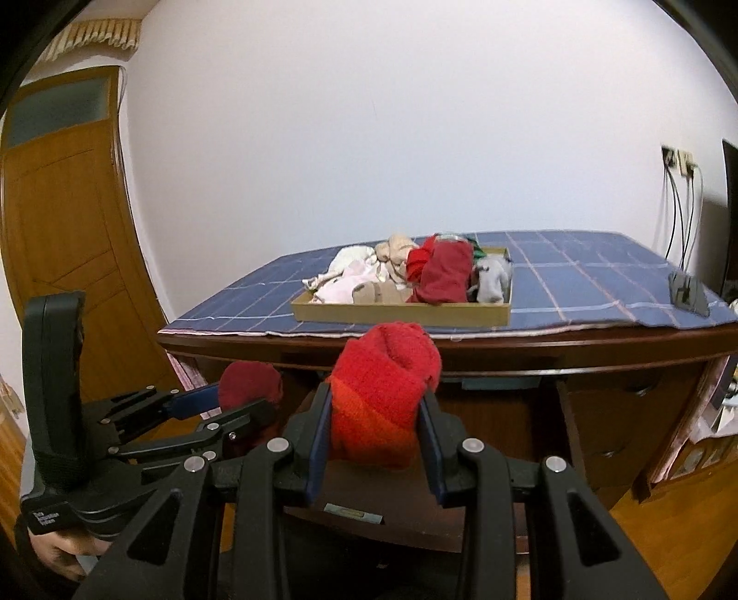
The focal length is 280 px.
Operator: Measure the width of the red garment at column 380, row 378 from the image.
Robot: I'd say 3.5 cm.
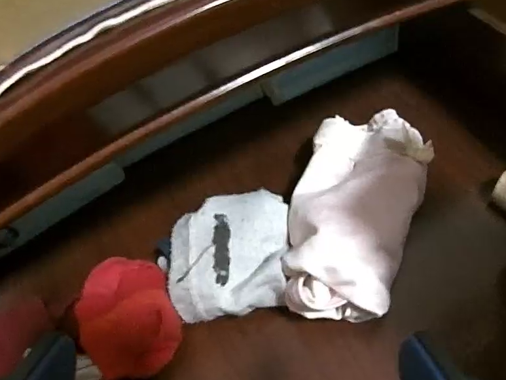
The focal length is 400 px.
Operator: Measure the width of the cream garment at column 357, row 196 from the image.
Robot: I'd say 6.7 cm.
